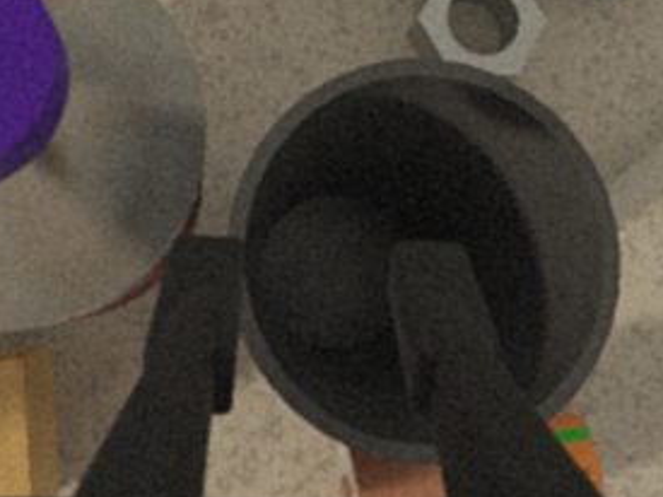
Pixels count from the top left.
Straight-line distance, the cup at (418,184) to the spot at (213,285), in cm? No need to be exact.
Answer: ~12 centimetres.
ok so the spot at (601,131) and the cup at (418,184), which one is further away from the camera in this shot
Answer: The spot at (601,131).
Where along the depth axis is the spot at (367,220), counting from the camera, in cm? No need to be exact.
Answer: ~27 centimetres.
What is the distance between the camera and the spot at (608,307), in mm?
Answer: ~165 millimetres.
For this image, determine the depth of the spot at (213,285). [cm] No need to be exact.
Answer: ~12 centimetres.
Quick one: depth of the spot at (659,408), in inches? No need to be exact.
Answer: ~11 inches.
